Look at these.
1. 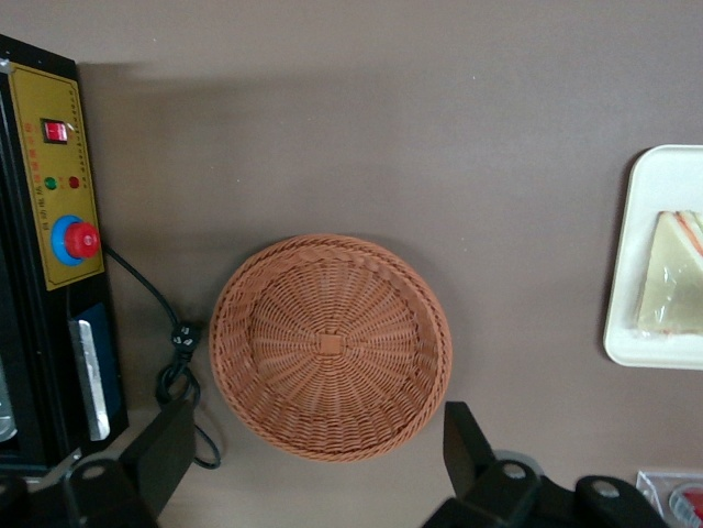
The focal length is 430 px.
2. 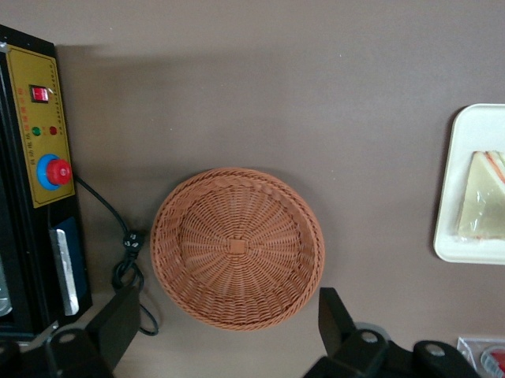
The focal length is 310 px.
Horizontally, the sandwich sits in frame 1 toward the right.
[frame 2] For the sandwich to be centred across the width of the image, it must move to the left.
